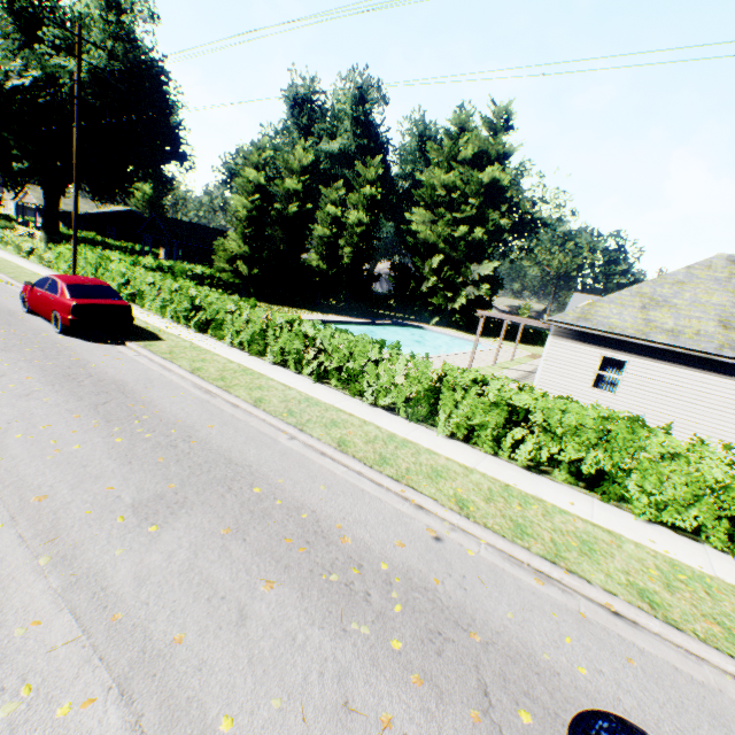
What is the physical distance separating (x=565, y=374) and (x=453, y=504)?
40.2 ft

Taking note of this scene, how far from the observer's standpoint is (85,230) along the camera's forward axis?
5134cm

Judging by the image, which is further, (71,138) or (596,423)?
(71,138)

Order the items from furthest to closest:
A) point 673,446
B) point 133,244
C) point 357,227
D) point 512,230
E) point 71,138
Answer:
point 133,244 → point 512,230 → point 357,227 → point 71,138 → point 673,446

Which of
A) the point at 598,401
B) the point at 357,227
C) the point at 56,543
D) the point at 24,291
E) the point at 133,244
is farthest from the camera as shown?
the point at 133,244

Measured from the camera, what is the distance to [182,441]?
22.0ft

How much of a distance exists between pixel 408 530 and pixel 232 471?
9.85ft

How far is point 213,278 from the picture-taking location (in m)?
31.1

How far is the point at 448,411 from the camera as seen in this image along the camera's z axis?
9.14 metres

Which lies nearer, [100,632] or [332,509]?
[100,632]

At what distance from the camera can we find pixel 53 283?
1178cm

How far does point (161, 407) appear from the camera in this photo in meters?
7.90

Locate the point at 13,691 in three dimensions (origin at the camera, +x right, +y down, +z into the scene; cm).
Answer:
(-264, 242, 274)

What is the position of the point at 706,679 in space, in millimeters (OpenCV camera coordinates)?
(3770, 3463, 4082)

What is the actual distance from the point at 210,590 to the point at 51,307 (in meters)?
12.0

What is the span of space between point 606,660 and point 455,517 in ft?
7.83

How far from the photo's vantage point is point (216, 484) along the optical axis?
5.68 m

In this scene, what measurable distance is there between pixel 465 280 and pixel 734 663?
1633 inches

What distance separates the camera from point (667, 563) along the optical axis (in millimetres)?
5887

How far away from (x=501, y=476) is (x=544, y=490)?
87 cm

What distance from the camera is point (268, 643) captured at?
3.47 meters

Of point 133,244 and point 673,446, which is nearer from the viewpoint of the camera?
point 673,446

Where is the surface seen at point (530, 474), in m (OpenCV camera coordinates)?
(3.59, 2.37, 8.11)
